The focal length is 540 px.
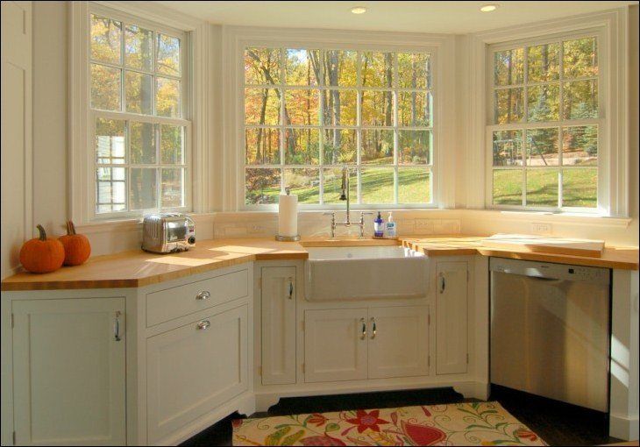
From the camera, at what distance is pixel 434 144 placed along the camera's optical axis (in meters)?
3.82

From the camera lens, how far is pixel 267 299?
116 inches

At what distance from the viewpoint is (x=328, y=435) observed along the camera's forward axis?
2.70 m

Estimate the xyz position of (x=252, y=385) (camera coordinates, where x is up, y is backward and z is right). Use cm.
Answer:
(-89, -296, -37)

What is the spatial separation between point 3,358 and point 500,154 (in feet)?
10.3

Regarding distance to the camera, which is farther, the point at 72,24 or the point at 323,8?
the point at 323,8

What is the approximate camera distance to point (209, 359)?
2.67 metres

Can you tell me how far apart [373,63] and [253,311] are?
76.6 inches

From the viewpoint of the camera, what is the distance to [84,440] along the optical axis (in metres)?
2.28

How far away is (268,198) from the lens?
3.70 metres

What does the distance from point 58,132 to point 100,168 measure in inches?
13.0

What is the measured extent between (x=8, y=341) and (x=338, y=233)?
2.07 metres

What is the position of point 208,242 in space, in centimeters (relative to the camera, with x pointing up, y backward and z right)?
(-12, -337, -70)

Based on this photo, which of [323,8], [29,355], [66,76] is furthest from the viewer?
[323,8]

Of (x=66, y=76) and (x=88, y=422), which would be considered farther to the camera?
(x=66, y=76)

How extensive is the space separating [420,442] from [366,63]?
2.47 meters

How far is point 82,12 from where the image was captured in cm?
278

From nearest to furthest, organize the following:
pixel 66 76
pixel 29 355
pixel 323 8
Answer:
pixel 29 355 → pixel 66 76 → pixel 323 8

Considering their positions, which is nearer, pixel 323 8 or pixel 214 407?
pixel 214 407

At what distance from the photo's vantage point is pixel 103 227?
289cm

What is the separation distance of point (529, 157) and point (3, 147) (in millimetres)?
3081

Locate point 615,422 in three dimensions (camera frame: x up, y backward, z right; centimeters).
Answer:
(-98, -267, 146)

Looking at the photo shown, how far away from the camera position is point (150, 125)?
322 centimetres
